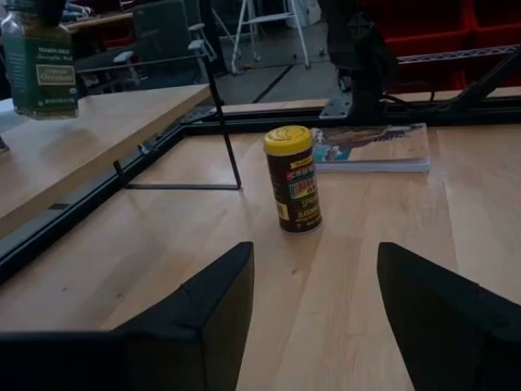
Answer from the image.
<question>How far does the yellow jar @ [293, 179] extend at its longest?</question>
<answer>roughly 11.4 centimetres</answer>
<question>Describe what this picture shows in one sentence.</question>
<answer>A gripper's two dark fingers point toward a brown container with a yellow lid on a wooden table, with a book or magazine behind it, a green-labelled glass jar at the upper left, and red bins and a chair in the background.</answer>
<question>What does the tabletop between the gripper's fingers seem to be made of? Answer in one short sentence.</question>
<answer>It seems to be made of light-coloured wood.</answer>
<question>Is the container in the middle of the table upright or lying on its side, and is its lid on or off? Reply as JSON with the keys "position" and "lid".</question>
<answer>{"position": "upright", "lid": "on"}</answer>
<question>please estimate depth for the yellow jar @ [293, 179]</question>
<answer>roughly 35.6 centimetres</answer>
<question>I'm wondering whether the yellow jar @ [293, 179] is less wide than 7 centimetres.</question>
<answer>yes</answer>
